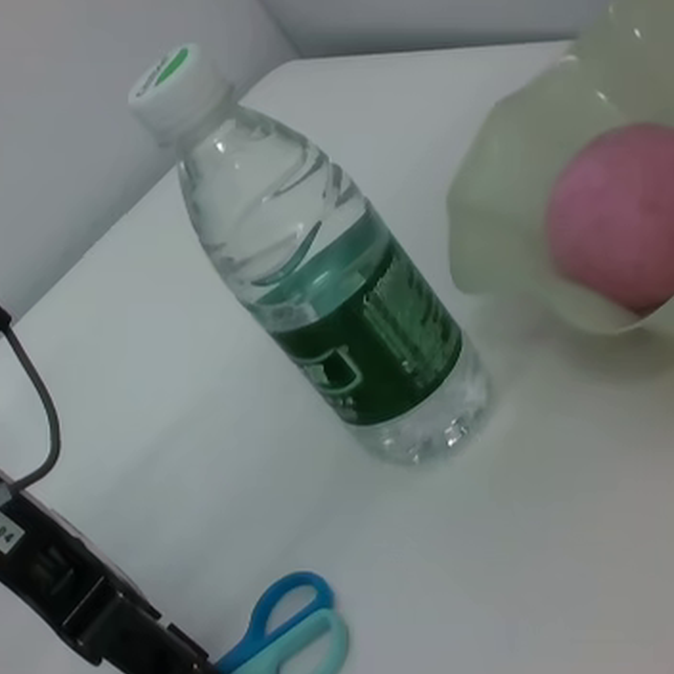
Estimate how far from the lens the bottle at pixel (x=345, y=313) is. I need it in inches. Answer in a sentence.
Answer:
Measured from the camera, the bottle at pixel (x=345, y=313) is 16.0 in away.
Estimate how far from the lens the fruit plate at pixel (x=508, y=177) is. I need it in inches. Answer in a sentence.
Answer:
Measured from the camera, the fruit plate at pixel (x=508, y=177) is 18.7 in away.
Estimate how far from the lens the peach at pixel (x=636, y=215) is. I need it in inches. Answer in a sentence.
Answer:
Measured from the camera, the peach at pixel (x=636, y=215) is 15.7 in away.
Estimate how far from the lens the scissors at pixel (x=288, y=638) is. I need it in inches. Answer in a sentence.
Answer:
Measured from the camera, the scissors at pixel (x=288, y=638) is 16.4 in away.
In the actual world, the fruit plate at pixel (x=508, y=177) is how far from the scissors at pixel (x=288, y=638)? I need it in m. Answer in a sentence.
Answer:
The segment joining the fruit plate at pixel (x=508, y=177) and the scissors at pixel (x=288, y=638) has a length of 0.206 m.
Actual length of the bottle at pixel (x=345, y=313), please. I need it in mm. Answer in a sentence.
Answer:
The physical length of the bottle at pixel (x=345, y=313) comes to roughly 180 mm.
